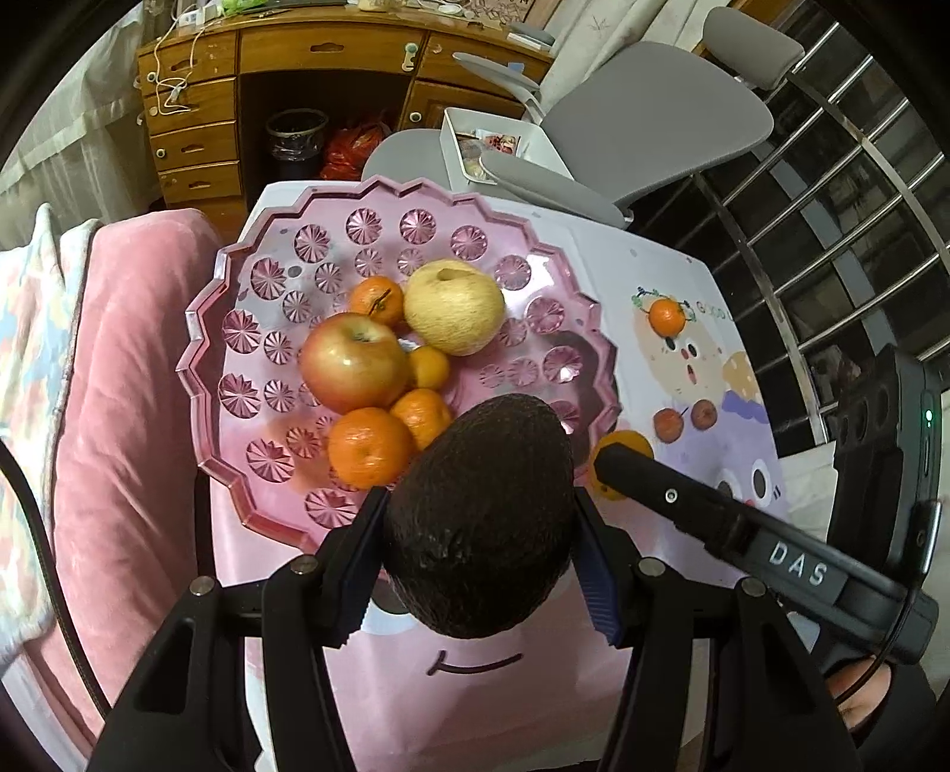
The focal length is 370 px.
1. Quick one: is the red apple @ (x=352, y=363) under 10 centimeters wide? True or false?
True
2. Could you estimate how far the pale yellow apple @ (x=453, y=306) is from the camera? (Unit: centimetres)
22.0
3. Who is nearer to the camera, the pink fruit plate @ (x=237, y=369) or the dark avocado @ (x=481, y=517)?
dark avocado
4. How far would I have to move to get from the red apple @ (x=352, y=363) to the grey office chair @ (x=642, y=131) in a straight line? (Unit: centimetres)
66.8
